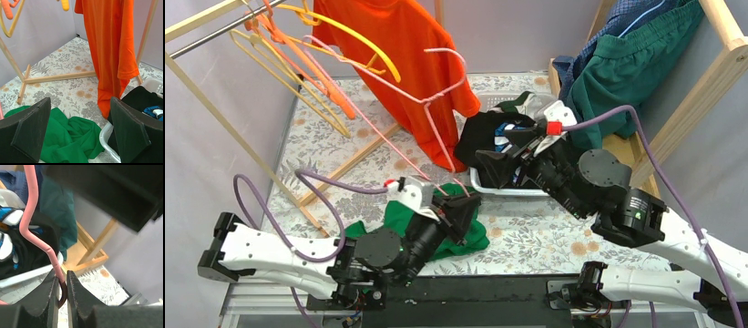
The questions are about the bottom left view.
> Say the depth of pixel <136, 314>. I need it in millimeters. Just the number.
33
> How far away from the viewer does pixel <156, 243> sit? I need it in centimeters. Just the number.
66.6
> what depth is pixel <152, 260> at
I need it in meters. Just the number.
0.688
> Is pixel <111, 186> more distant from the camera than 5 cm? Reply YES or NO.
YES
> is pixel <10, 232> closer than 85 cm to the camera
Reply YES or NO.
YES
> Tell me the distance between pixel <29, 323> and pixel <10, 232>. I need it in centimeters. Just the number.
44.0
